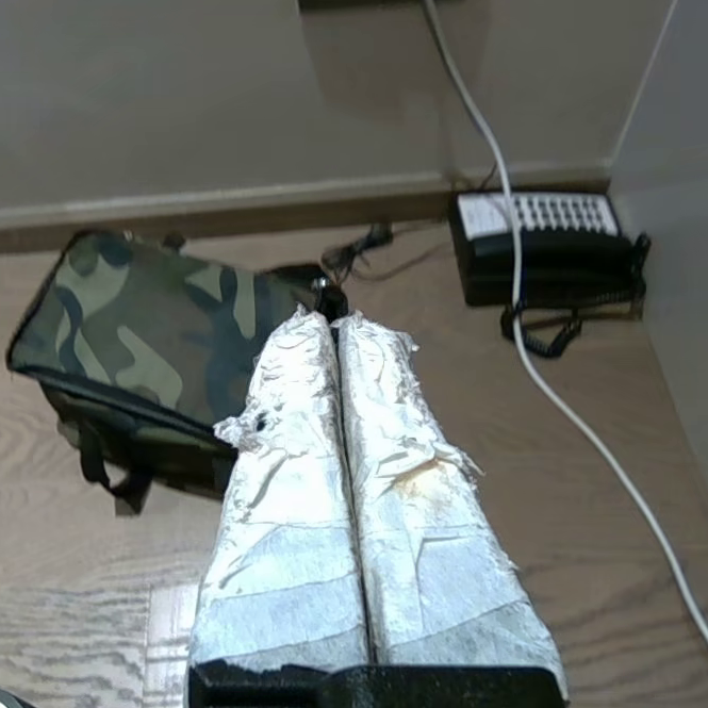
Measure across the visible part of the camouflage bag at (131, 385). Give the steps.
Real span ≈ 25.5 cm
Opposite edges: (86, 479), (194, 258)
Apparent span = √((194 − 86)² + (479 − 258)²) = 246 px
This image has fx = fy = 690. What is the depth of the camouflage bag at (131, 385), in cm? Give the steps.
Depth = focal length × real span ÷ apparent span = 690 × 25.5 ÷ 246 = 71.5 cm
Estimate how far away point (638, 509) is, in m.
0.72
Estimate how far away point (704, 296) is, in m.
0.71
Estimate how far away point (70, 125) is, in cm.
83.6
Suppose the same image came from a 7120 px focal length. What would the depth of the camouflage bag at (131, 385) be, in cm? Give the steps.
Depth = focal length × real span ÷ apparent span = 7120 × 25.5 ÷ 246 = 738.0 cm
